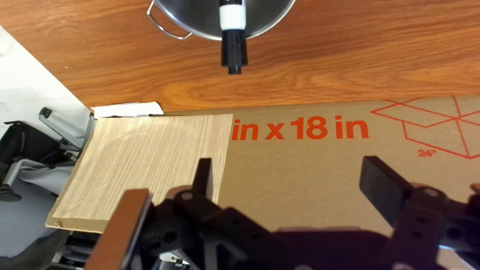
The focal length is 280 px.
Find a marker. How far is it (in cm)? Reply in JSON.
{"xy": [229, 51], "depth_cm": 16.6}
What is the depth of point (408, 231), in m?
0.084
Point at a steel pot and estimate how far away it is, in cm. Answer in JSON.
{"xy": [194, 14], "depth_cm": 19.6}
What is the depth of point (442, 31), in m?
0.231
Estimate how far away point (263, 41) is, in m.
0.269
